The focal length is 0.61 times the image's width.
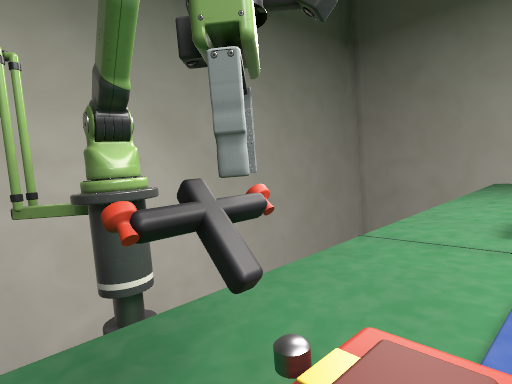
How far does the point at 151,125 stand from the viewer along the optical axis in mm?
2118

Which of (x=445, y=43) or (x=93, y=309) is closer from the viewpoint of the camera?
(x=93, y=309)

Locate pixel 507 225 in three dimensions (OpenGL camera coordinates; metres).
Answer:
(0.805, -0.107, -1.012)

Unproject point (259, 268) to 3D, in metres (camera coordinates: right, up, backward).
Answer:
(0.003, -0.069, -0.285)

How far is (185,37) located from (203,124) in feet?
7.144

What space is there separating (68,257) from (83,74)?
3.474 feet

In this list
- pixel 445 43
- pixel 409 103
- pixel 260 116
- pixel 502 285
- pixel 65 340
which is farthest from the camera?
pixel 409 103

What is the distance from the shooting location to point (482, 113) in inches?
115.27

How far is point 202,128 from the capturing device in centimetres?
238.5

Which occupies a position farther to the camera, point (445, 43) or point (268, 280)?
point (445, 43)

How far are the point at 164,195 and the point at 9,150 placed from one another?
1.518 metres

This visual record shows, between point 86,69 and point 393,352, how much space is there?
212.4 cm

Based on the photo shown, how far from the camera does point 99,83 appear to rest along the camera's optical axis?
570mm

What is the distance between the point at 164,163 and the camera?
218.1 centimetres

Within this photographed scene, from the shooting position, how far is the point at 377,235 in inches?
39.91

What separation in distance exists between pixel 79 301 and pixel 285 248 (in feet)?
5.771

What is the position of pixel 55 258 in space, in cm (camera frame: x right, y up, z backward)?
(-111.1, -36.9, -175.2)

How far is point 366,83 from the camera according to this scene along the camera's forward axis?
12.211 ft

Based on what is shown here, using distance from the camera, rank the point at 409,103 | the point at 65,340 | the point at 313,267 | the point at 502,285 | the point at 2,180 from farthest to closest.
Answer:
the point at 409,103 > the point at 65,340 > the point at 2,180 > the point at 313,267 > the point at 502,285

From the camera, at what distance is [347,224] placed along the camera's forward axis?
12.233 feet

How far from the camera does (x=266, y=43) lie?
2.828 m

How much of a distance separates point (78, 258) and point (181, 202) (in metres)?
1.812
